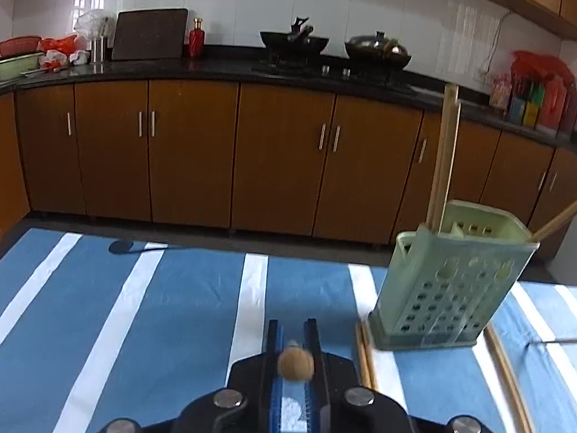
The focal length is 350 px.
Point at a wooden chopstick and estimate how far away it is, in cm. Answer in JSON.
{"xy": [295, 365], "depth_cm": 9.6}
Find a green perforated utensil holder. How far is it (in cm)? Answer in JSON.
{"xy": [448, 288], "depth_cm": 28.5}
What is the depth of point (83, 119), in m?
1.244
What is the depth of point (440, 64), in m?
1.643
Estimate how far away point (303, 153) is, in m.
1.378
